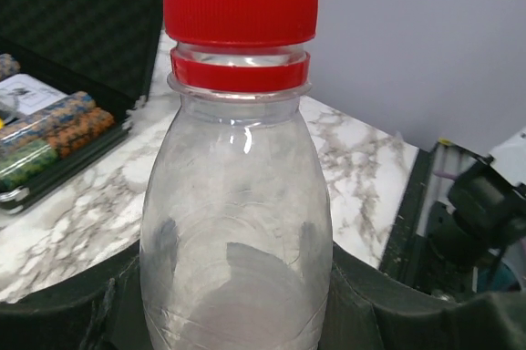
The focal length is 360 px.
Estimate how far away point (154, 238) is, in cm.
9.1
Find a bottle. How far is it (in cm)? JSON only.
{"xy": [234, 256], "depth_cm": 8.2}
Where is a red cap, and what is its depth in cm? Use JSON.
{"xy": [240, 5], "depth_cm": 6.1}
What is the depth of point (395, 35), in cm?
65.1
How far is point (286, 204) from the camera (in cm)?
8.3
